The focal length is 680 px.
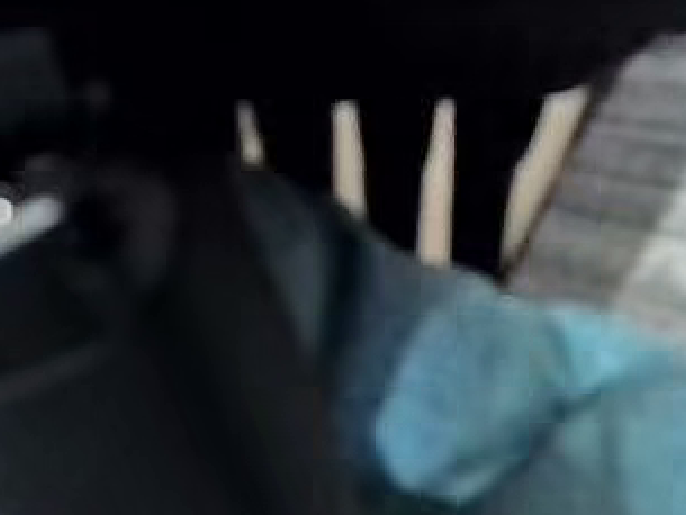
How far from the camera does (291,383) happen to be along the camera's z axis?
7.3 cm

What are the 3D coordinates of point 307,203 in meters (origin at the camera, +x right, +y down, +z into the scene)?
(-0.005, -0.008, 0.095)

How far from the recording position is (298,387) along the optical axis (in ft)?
0.244

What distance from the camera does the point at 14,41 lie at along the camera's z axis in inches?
2.30

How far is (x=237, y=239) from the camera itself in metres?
0.067

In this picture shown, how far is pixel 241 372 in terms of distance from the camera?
66 mm

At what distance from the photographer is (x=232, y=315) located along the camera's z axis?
6.6 centimetres

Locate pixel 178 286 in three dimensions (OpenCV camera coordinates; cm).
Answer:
(-1.4, 0.3, 6.1)

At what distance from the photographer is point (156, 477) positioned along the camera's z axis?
0.217 feet

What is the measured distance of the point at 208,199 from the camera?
2.55 inches

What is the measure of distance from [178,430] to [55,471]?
11 millimetres

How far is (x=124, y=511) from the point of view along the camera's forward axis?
0.067m

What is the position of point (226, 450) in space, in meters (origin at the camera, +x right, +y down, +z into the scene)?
(-0.011, 0.019, 0.067)
